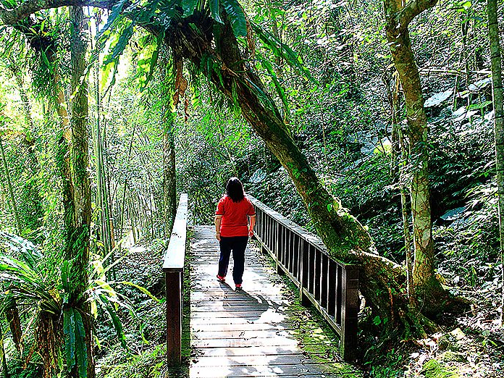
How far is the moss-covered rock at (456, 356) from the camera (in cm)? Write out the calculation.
Edges: (443, 356), (467, 357)
Real size ~ 15.2 cm
Size in the image = sqrt((467 - 443)**2 + (357 - 356)**2) = 24 px
Focal length ~ 390 px
Depth = focal length * real size / size in the image = 390 * 15.2 / 24 = 247.0 cm
